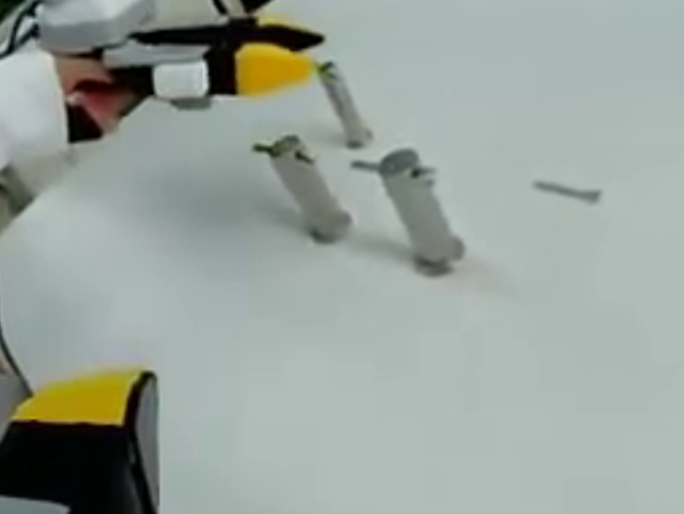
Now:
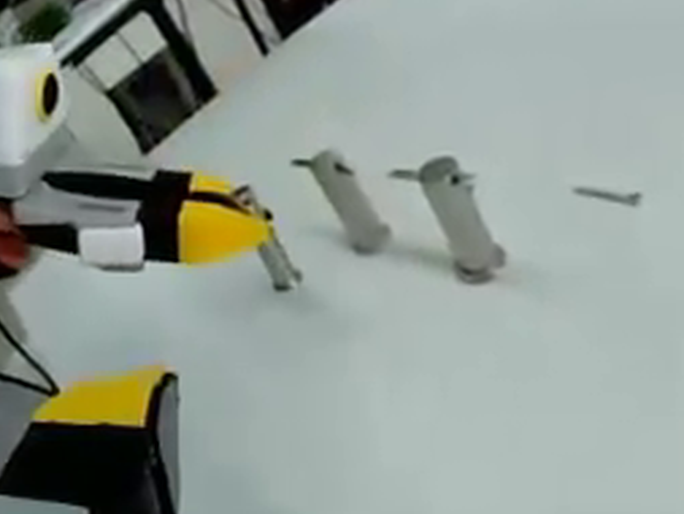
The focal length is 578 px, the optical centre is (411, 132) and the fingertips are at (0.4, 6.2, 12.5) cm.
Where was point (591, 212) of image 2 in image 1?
[550, 207]
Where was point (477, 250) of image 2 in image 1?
[436, 242]
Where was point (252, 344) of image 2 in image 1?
[213, 329]
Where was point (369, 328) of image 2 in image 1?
[328, 317]
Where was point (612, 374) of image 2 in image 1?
[570, 371]
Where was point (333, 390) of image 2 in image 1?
[292, 379]
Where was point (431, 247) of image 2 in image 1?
[390, 238]
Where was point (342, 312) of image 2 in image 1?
[300, 300]
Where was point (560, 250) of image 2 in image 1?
[520, 245]
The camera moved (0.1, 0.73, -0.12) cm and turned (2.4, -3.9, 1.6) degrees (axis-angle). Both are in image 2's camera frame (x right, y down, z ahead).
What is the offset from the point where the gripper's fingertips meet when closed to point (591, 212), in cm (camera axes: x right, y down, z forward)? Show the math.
Match in image 1: (550, 207)
Lens distortion: too large to triangulate
Depth ≈ 28.5 cm
Right of the camera ≈ 9.2 cm
Down from the camera ≈ 4.1 cm
From the fingertips = (right, down, depth) - fingertips = (9.2, 4.1, 28.5) - (0.4, 6.2, 12.5) = (8.8, -2.1, 16.0) cm
Would the fingertips close on that exact spot? no
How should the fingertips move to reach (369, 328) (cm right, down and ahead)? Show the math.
Match in image 1: (328, 317)
Lens distortion: small
With the camera's turn undone = (328, 317) rotated by (-2.4, 3.9, -1.6) degrees = (372, 344)
Shift in y = 344 - 328 = 16 px
Pixels from centre = 344 - 132 = 212 px
Depth = (focal length × move down - pixels from centre × move ahead) / shift = (578 × 0.73 - 212 × (-0.12)) / 16 = (421.94 - (-25.44)) / 16 = 447.38 / 16 = 28.0 cm
Right of the camera ≈ -2.1 cm
Down from the camera ≈ 9.9 cm
From the fingertips = (right, down, depth) - fingertips = (-2.1, 9.9, 28.0) - (0.4, 6.2, 12.5) = (-2.5, 3.7, 15.5) cm
Would the fingertips close on that exact spot? no
